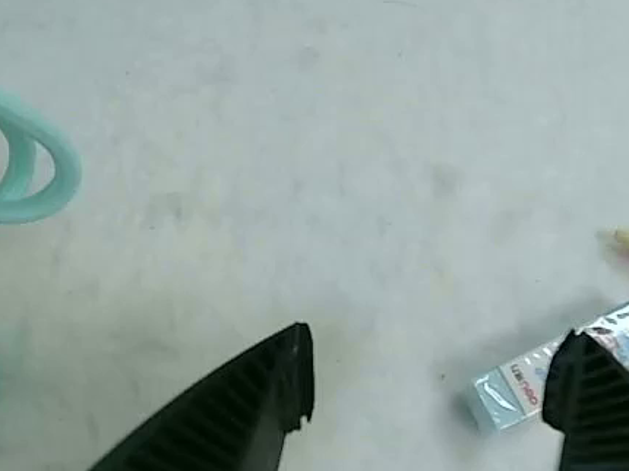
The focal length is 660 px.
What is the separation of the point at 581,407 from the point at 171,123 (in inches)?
6.71

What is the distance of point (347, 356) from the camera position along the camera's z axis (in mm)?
198

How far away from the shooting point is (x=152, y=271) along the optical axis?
0.209m

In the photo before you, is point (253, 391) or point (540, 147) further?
point (540, 147)

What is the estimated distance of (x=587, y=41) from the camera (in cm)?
24.4

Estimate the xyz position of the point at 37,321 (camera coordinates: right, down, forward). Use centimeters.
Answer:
(-8.3, 2.6, 20.3)

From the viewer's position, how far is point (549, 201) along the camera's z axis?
0.714ft

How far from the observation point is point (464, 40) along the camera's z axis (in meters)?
0.245

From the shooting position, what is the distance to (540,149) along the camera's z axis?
226 mm

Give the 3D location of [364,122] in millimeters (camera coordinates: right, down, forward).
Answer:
(18, -40, 231)

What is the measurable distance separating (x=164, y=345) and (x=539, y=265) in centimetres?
12.0

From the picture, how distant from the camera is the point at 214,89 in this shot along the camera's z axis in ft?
0.775

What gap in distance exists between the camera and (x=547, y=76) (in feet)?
0.781

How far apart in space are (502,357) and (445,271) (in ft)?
0.105

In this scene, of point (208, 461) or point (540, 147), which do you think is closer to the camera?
point (208, 461)

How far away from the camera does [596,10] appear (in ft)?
0.822

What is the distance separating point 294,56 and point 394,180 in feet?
0.201

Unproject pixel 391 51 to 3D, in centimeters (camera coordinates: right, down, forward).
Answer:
(2.8, -6.7, 24.3)

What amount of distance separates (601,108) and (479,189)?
2.26 inches

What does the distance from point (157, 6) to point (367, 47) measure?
8.0 cm
